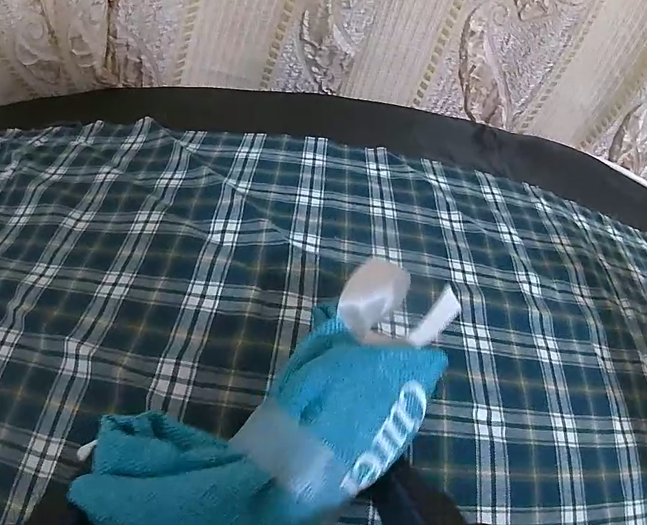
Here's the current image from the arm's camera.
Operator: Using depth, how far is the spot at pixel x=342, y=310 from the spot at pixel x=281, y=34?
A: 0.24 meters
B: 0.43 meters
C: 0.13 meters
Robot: A
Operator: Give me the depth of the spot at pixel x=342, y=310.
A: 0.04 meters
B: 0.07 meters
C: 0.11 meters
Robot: C
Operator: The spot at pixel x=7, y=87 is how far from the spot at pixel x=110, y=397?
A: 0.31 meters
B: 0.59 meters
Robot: A
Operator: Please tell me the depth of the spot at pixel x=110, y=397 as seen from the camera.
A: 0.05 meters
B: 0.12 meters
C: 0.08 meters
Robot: B
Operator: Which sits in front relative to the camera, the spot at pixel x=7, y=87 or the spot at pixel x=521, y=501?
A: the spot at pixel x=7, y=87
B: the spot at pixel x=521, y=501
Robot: B
